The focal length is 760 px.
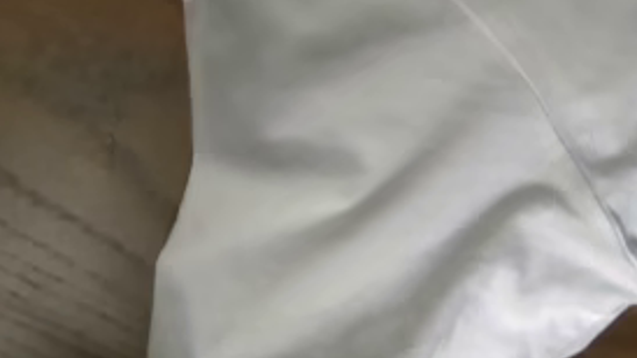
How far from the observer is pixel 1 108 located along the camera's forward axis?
0.247 metres

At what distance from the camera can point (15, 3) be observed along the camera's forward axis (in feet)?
0.793

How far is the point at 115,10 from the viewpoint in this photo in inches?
9.71

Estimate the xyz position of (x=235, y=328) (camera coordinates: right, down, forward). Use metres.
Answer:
(-0.031, 0.055, 0.271)

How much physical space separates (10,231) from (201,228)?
0.066 meters

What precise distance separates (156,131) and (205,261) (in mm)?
49

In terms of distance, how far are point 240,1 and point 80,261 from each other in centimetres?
10.4

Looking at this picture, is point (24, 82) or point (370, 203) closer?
point (24, 82)

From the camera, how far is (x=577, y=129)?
275mm

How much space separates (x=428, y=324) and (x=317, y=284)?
4.4 cm

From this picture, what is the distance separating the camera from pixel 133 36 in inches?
9.79

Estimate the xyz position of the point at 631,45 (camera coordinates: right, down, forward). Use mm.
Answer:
(105, -44, 272)

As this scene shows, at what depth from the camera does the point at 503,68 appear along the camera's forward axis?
268 millimetres

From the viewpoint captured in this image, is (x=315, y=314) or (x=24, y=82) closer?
(x=24, y=82)

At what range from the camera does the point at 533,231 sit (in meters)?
0.277

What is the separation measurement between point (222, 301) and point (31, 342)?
71 mm

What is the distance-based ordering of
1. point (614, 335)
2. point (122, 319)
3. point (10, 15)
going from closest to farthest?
point (10, 15) → point (122, 319) → point (614, 335)

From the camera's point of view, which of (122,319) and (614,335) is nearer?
(122,319)

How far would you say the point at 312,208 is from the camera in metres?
0.267

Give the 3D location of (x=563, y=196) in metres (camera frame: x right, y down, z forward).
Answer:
(0.087, 0.007, 0.278)

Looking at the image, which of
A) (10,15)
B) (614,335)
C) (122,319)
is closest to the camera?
(10,15)

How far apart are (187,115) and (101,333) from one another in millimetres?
85

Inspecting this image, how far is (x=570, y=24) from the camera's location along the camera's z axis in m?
0.268
